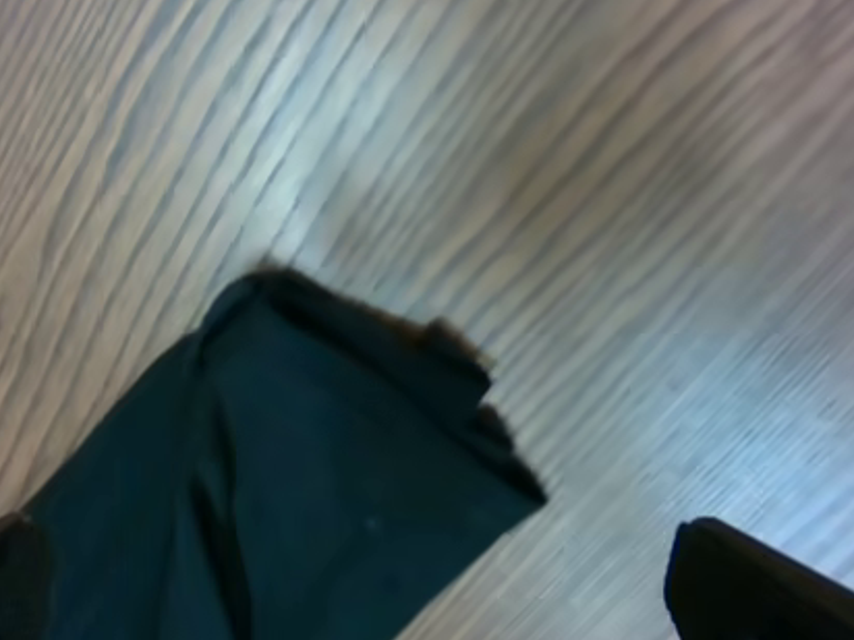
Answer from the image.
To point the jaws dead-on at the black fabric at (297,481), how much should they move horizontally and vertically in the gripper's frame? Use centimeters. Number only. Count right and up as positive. -2.4, -9.2
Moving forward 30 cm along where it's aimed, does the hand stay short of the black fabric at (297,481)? No.
